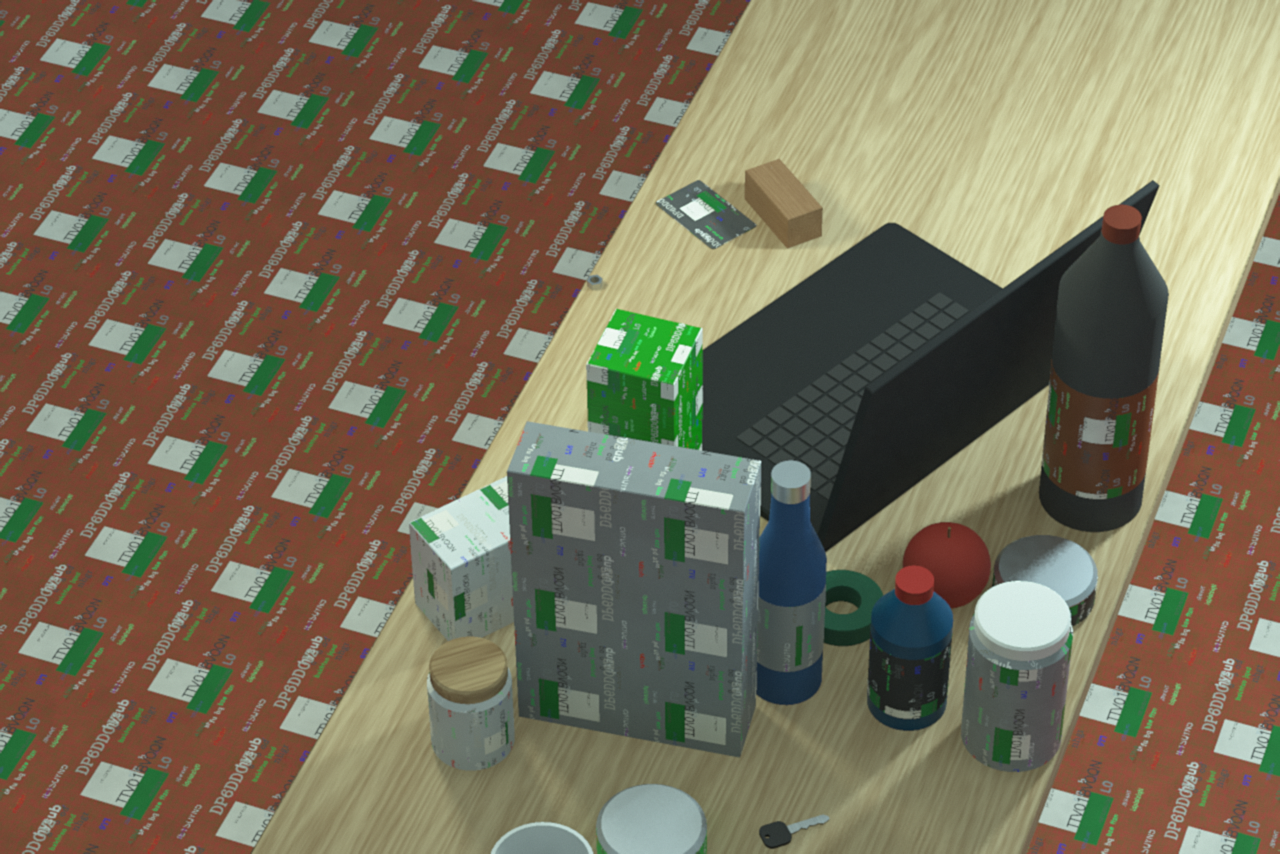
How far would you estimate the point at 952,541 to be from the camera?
2.85m

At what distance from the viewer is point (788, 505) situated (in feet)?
8.77

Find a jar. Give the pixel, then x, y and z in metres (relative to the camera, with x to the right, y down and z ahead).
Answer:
(470, 704), at (-0.131, 0.215, 2.707)

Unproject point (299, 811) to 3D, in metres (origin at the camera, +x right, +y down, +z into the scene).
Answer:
(-0.266, 0.300, 2.733)

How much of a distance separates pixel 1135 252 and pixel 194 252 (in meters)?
1.67

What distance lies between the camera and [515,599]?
2.71m

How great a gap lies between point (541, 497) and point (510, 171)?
1.69 meters

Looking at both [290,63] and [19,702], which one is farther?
[290,63]

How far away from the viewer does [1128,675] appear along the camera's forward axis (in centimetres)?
366.7

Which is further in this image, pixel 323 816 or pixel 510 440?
pixel 510 440

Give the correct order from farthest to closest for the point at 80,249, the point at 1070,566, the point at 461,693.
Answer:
the point at 80,249 → the point at 1070,566 → the point at 461,693

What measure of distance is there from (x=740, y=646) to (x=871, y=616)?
0.12 meters

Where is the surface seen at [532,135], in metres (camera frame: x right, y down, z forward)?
(-0.133, -0.360, 4.319)

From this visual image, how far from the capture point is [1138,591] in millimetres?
3753

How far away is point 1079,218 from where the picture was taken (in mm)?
3237

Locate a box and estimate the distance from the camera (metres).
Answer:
(635,587), 2.662 metres

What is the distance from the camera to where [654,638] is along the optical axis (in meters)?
2.70

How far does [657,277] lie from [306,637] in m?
0.74

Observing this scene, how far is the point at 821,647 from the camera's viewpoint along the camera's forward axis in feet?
9.15
